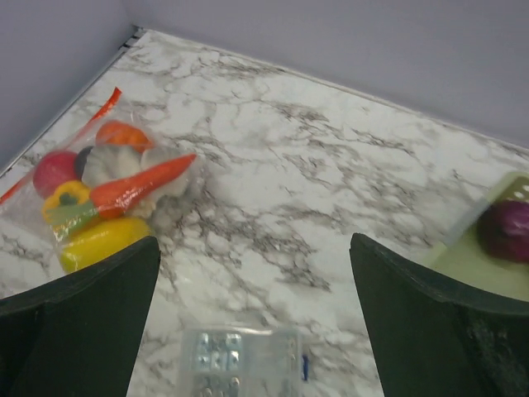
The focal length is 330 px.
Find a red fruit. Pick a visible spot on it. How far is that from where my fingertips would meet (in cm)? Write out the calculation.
Where the fingertips would meet: at (253, 243), depth: about 14.9 cm
Red fruit: at (54, 169), depth: about 43.2 cm
Forward = object depth - fingertip depth = 43.2 - 14.9 = 28.3 cm
Right of the fingertips: about -28.0 cm
Down from the fingertips: about -6.0 cm
Distance = sqrt(forward^2 + right^2 + down^2) = sqrt(28.3^2 + (-28.0)^2 + (-6.0)^2) = 40.3 cm
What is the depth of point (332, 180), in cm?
48.8
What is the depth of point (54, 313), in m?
0.075
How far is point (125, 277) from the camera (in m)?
0.112
